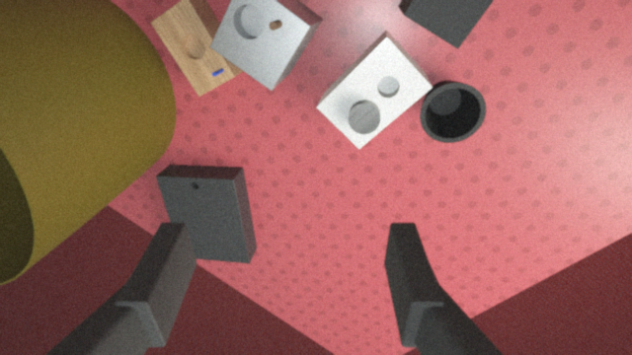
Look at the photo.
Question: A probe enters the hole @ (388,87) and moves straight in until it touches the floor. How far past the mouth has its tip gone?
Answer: 1.5 cm

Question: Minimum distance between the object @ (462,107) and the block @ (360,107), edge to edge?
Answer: 0.6 cm

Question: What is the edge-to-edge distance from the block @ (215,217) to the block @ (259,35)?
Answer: 13.5 cm

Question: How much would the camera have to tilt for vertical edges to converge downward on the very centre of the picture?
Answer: 31°

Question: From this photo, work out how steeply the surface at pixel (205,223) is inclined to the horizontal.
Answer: 0°

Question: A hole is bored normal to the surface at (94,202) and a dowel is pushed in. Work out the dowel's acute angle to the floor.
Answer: 1°

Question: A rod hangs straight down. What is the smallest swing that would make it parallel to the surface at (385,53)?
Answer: 90°

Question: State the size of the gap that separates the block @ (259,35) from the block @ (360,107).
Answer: 4.2 cm

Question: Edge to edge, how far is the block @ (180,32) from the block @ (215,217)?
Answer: 10.0 cm

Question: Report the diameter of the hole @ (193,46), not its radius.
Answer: 2.4 cm

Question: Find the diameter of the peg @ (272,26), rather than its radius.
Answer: 0.6 cm

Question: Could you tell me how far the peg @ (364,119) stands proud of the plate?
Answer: 1.1 cm

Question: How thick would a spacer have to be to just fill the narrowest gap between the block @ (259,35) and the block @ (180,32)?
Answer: 1.0 cm

